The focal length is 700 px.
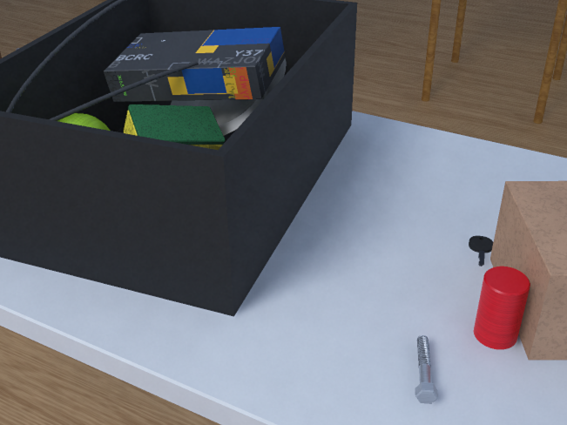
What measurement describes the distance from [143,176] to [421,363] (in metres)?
0.28

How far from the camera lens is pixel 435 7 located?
2218 millimetres

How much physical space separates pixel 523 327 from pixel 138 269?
0.35 metres

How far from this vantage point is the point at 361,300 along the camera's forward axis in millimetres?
661

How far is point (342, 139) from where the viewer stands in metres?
0.92

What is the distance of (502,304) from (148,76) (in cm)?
43.8

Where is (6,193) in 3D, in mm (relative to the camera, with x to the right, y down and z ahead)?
(-263, -18, 662)

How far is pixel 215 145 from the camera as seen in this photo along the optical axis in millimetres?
740

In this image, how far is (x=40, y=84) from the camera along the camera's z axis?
77.1cm

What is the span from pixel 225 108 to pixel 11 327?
34.1 cm

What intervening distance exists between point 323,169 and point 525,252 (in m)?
0.31

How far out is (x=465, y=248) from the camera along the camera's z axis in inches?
28.50

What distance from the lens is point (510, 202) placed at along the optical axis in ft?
2.10

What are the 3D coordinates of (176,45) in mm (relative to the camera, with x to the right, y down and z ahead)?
(-123, -191, 795)

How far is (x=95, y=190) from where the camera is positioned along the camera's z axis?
24.32 inches

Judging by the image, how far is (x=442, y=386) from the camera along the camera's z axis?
574 millimetres

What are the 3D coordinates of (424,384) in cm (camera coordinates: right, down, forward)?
(11.2, 13.6, 55.6)
